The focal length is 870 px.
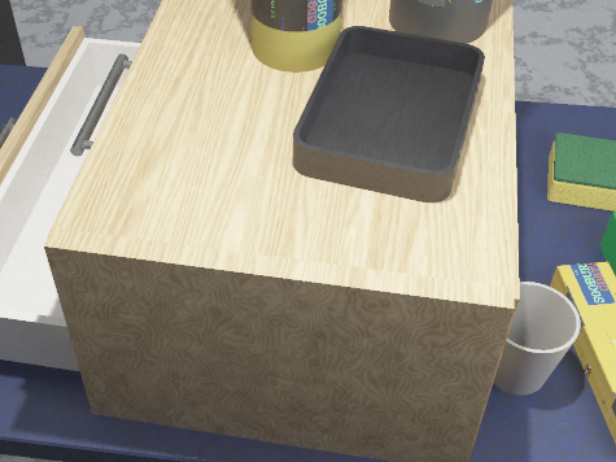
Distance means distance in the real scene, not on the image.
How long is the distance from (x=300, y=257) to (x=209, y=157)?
12.1 cm

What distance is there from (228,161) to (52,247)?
5.75 inches

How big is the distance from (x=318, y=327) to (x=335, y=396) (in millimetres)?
84

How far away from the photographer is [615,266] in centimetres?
85.5

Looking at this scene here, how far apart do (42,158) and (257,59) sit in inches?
11.22

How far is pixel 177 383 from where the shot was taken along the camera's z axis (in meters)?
0.687

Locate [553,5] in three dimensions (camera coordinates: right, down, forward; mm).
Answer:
(683, -628, 2463)

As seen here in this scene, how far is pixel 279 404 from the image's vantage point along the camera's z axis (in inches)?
26.99

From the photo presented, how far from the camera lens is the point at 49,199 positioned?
892 mm

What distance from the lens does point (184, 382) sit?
0.684 m

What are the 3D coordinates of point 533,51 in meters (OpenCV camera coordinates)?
(0.590, -0.471, 2.312)

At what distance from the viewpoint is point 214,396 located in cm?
69.2

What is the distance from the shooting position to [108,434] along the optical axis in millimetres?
731

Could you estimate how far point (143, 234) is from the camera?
1.961 feet

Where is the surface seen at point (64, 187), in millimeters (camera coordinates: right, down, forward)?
(-257, -46, 904)

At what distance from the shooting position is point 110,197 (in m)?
0.621
